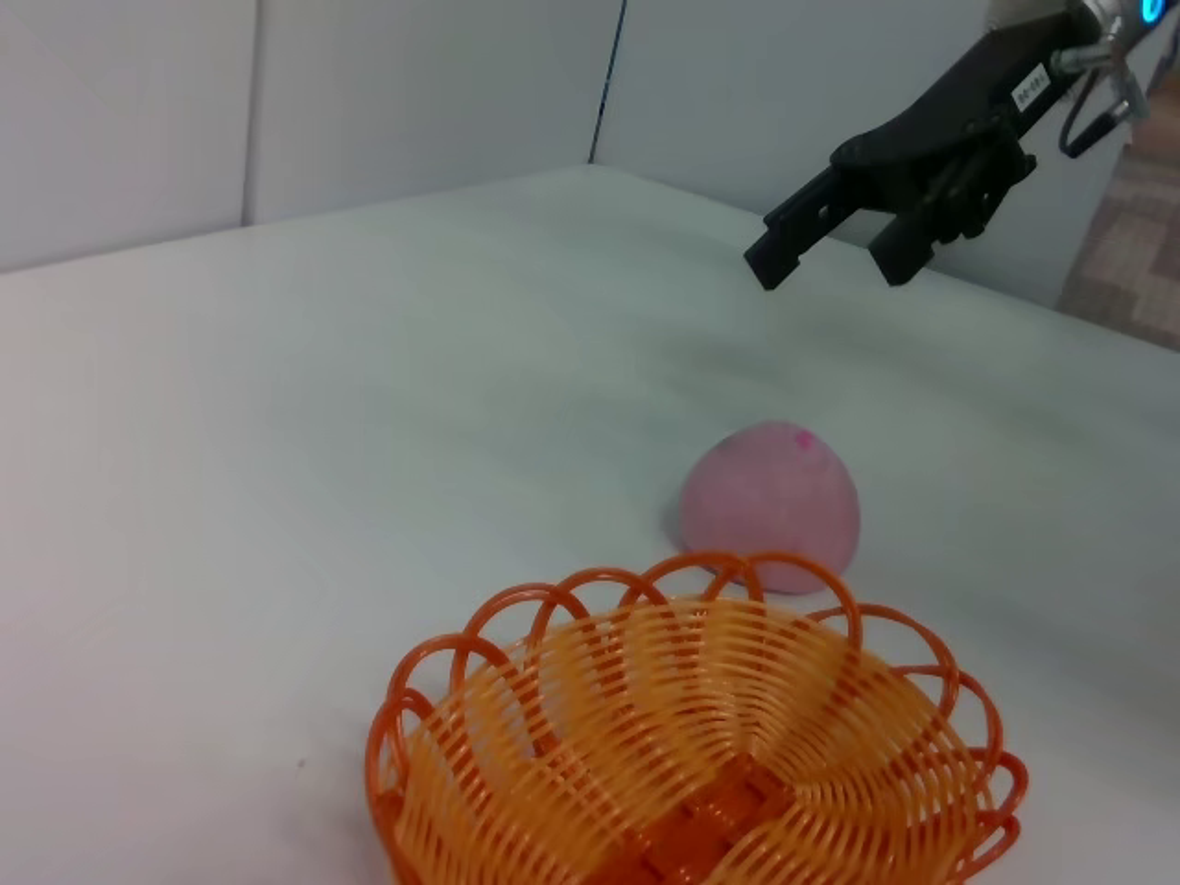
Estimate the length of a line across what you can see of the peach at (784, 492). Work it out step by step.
Actual span ≈ 5.7 cm
Opposite edges: (685, 479), (858, 503)
Apparent span = √((858 − 685)² + (503 − 479)²) = 175 px
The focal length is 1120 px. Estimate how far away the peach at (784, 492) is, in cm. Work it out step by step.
Distance = focal length × actual span / apparent span = 1120 × 5.7 / 175 = 36.5 cm
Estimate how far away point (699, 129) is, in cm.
83.9
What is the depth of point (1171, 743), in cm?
34.8
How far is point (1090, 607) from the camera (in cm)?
41.4
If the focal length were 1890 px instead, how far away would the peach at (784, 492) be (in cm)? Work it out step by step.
Distance = focal length × actual span / apparent span = 1890 × 5.7 / 175 = 61.6 cm
